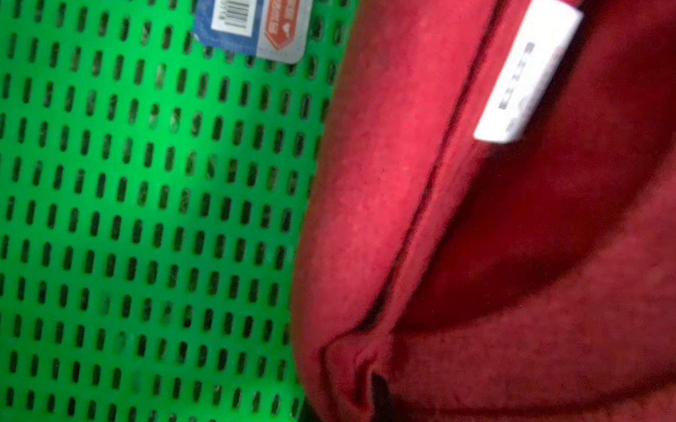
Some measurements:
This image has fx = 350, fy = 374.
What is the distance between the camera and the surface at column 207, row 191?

13.6 cm.

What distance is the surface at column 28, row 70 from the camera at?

12.8 cm.

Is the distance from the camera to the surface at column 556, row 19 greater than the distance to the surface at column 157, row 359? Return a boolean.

False

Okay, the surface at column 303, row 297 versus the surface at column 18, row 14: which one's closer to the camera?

The surface at column 303, row 297.

